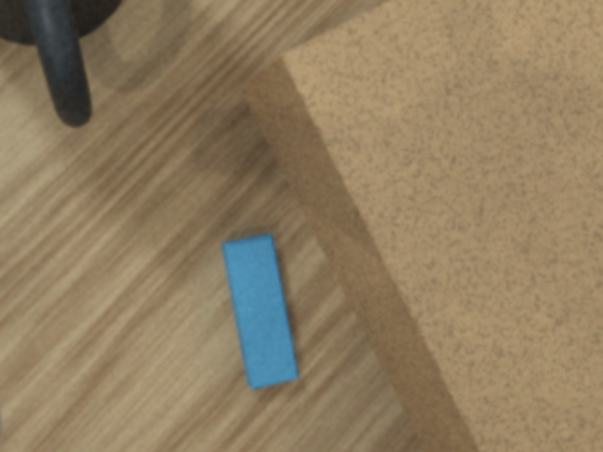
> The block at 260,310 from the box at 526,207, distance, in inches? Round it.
4 inches
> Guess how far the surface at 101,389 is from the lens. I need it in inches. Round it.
10 inches
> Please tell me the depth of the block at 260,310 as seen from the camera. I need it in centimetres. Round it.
25 centimetres
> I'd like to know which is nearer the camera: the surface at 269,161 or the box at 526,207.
the box at 526,207
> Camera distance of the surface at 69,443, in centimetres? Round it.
25 centimetres
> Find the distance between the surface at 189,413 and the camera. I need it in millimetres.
260 millimetres
